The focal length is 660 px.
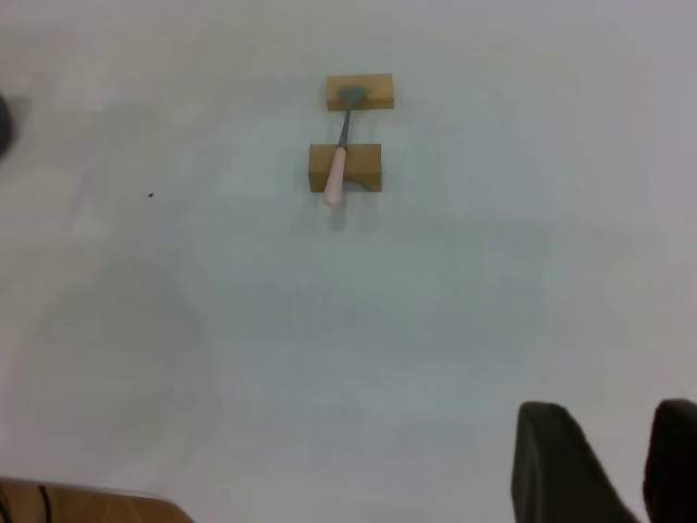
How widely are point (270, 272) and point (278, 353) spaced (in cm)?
7.0

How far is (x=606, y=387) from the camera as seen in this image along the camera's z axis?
0.482 m

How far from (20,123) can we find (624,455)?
1.884 feet

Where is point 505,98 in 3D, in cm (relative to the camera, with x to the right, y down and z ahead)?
(15.1, -15.6, 61.6)

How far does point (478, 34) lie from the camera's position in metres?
0.656

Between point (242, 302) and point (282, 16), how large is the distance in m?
0.320

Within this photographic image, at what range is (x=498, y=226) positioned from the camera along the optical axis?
1.802 feet

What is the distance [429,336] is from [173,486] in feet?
0.693

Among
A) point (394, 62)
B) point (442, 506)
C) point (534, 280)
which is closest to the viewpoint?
point (442, 506)

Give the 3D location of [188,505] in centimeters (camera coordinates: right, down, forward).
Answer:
(-10.3, 16.0, 44.9)

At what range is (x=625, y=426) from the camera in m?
0.468

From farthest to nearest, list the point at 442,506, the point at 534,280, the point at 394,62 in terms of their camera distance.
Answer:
the point at 394,62
the point at 534,280
the point at 442,506

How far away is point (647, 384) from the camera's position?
0.483 m

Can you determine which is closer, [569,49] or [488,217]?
[488,217]

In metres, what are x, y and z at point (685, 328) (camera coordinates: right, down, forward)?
(0.258, 0.046, 0.503)

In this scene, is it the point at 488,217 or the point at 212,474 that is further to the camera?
the point at 488,217

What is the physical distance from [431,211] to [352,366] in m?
0.153

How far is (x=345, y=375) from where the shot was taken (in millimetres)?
490

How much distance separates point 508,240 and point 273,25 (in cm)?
32.5

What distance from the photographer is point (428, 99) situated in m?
0.617

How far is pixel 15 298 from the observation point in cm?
52.7

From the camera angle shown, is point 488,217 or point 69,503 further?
point 488,217

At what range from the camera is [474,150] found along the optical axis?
1.926 ft
